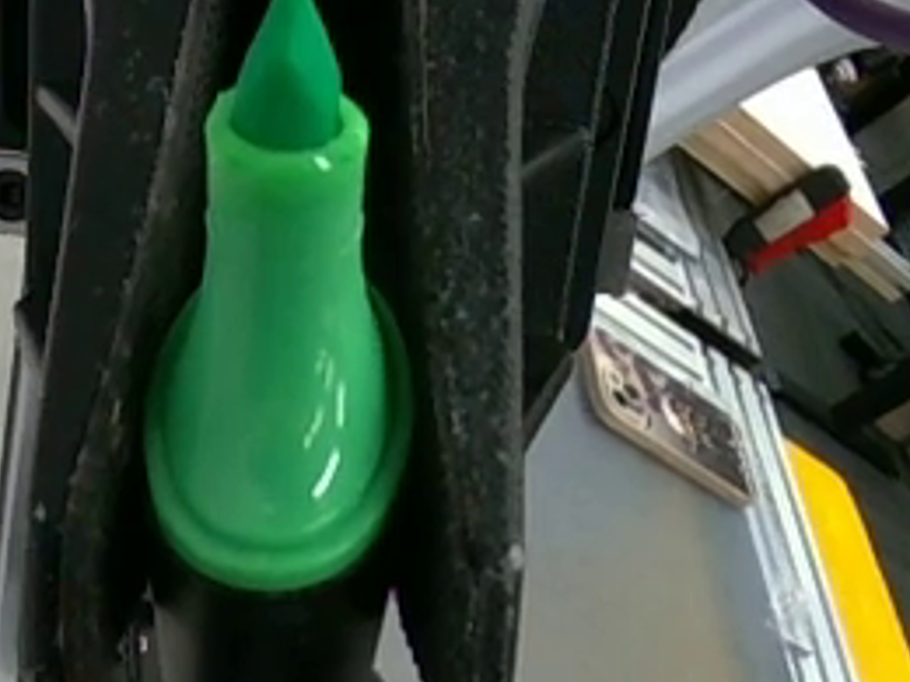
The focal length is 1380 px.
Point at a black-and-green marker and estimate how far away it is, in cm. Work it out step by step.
Location: (278, 400)
Opposite edges: (152, 498), (393, 498)
Apparent size = 393 - 152 = 241 px
Physical size ~ 1.3 cm
Distance = focal length * physical size / apparent size = 1380 * 1.3 / 241 = 7.4 cm
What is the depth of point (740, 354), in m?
1.00
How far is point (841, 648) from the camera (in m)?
0.86
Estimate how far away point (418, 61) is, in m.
0.09
